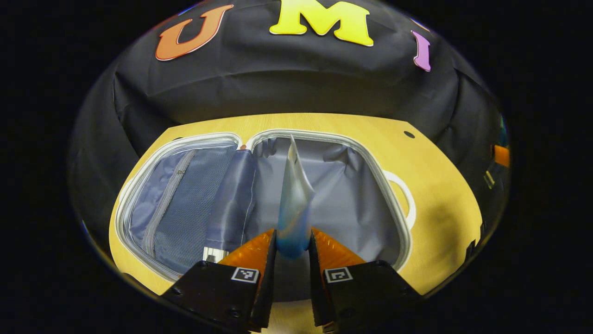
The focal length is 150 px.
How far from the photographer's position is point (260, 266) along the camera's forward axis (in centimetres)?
7.6

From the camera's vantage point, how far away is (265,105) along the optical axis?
0.45 meters

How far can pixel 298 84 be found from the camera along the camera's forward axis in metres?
0.41

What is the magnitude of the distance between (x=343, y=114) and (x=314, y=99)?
0.459 feet

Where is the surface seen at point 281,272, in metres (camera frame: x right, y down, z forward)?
(-0.014, 0.130, 0.128)

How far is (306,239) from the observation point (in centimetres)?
11.8

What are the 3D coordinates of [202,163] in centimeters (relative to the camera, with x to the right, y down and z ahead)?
(-16.1, -1.2, 22.3)

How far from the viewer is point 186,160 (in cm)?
22.1

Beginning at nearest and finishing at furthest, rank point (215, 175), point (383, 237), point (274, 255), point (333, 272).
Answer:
point (333, 272) → point (274, 255) → point (383, 237) → point (215, 175)

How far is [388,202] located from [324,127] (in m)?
0.34

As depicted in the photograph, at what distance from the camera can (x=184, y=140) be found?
238 millimetres

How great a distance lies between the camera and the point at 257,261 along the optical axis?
0.268 ft

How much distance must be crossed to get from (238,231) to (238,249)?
0.118ft

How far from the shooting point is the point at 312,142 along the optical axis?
0.27 metres

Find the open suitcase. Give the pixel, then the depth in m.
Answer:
(398, 218), 0.135 m

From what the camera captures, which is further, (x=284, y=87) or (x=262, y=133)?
(x=284, y=87)

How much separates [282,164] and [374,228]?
200 mm

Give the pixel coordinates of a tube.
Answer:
[294, 203]

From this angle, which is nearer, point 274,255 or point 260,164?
point 274,255
